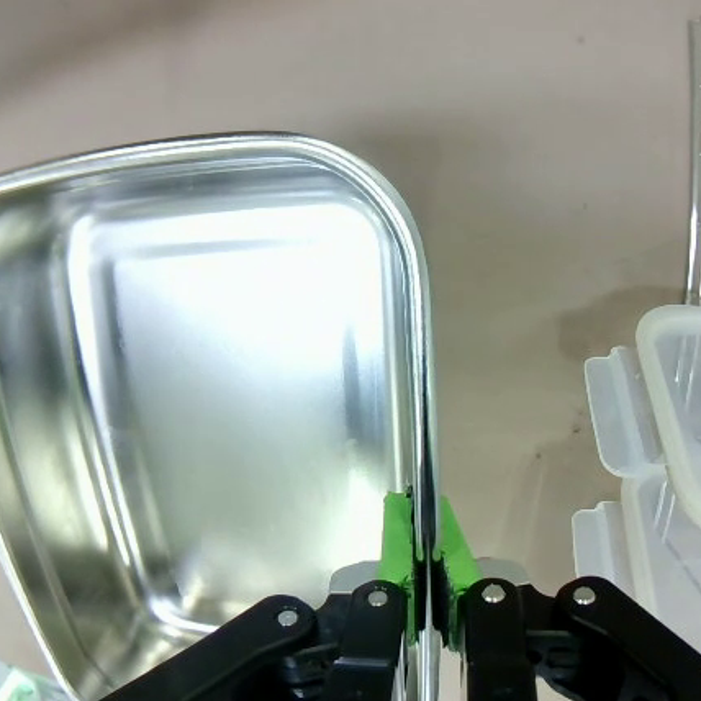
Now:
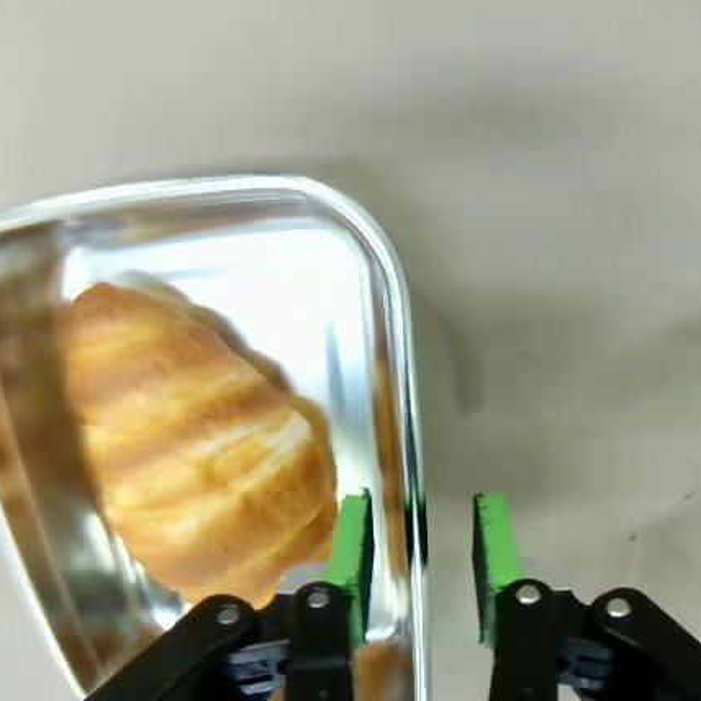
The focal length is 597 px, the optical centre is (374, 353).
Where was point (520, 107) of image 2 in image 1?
[479, 186]
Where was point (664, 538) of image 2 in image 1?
[565, 454]
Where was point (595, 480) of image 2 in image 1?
[518, 410]
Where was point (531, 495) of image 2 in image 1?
[478, 416]
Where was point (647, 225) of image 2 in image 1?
[552, 257]
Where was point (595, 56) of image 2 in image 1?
[526, 156]
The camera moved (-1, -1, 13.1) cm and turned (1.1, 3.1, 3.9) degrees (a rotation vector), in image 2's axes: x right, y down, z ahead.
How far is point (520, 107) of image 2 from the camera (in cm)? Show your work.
Same point in image 1: (479, 186)
Lens distortion: too large to triangulate
Depth by eye ≈ 15.6 cm
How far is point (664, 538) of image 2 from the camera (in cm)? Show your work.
Same point in image 1: (565, 454)
Lens distortion: too large to triangulate
Depth by eye ≈ 18.8 cm
